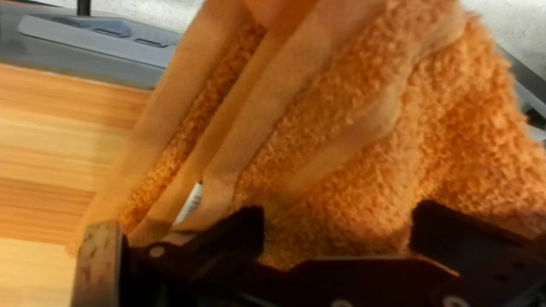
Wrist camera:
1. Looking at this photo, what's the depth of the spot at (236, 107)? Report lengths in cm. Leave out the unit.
10.9
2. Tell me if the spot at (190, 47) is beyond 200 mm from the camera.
nope
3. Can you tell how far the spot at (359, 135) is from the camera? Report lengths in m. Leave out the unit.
0.102
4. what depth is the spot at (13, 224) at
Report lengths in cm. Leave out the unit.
13.4
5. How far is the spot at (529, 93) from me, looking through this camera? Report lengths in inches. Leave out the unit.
22.8
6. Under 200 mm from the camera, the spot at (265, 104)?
yep
